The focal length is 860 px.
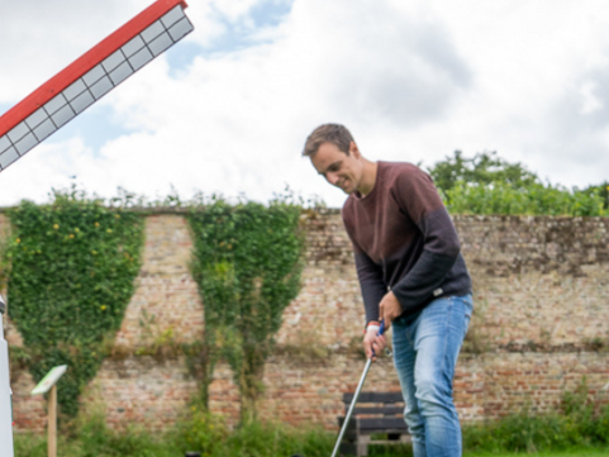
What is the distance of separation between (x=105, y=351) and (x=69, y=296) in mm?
956

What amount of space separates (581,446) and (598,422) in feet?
1.59

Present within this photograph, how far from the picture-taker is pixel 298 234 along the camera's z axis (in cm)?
1288

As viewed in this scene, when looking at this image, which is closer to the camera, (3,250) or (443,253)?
(443,253)

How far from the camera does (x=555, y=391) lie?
12.9 m

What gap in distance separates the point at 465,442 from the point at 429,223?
870 centimetres

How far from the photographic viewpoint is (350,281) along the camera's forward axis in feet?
41.9

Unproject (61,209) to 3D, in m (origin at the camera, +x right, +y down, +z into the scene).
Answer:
(-3.58, -0.28, 12.53)

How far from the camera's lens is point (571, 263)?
13.3m

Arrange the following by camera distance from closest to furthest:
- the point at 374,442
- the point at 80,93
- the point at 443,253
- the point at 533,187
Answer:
the point at 80,93 → the point at 443,253 → the point at 374,442 → the point at 533,187

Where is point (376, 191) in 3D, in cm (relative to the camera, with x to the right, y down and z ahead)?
(40, -20, 483)

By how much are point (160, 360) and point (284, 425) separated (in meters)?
2.04

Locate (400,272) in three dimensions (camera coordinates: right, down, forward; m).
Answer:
(0.54, 0.25, 4.84)

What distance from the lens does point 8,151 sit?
7.85 feet

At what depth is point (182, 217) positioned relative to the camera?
1270cm

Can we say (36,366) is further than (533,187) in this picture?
No

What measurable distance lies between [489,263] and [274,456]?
437cm

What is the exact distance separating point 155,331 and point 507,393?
5.28 m

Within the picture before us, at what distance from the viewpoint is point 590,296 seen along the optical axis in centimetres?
1319

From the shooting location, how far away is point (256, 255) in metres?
12.7

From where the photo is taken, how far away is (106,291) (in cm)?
1233

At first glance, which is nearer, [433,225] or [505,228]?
[433,225]

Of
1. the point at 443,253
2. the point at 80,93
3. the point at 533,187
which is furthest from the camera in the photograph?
the point at 533,187
